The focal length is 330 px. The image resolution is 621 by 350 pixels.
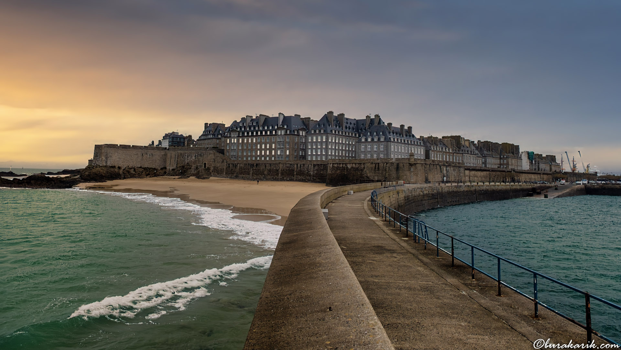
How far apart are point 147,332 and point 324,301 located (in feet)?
16.3

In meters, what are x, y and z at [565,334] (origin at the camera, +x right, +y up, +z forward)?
(3.87, -2.42, 5.08)

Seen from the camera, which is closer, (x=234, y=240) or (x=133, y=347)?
(x=133, y=347)

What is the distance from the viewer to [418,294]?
6.27m

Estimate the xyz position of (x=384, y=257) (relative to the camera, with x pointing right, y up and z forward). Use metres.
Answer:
(1.96, -2.16, 8.81)

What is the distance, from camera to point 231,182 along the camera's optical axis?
221ft

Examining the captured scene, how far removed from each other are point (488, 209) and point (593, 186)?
182ft

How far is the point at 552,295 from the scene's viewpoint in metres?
11.8

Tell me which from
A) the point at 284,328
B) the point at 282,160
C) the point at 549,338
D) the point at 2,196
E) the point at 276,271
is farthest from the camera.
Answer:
the point at 282,160

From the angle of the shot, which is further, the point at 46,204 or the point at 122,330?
the point at 46,204

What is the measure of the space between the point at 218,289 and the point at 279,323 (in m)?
6.08

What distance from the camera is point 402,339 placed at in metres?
4.57

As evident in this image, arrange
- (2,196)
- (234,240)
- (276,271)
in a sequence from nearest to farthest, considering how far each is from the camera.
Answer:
1. (276,271)
2. (234,240)
3. (2,196)

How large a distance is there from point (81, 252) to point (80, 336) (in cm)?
870

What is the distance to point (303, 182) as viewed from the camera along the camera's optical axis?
213 feet

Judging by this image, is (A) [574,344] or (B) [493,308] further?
(B) [493,308]

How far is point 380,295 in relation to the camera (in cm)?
614

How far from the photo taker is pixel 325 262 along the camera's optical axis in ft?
21.0

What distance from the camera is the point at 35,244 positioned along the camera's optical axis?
54.7 ft

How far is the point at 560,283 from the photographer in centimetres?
489

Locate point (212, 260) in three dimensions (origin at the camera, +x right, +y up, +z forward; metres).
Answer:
(-3.65, -3.19, 12.51)

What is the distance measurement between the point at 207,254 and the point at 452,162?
60652 mm

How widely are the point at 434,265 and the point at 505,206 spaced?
1840 inches
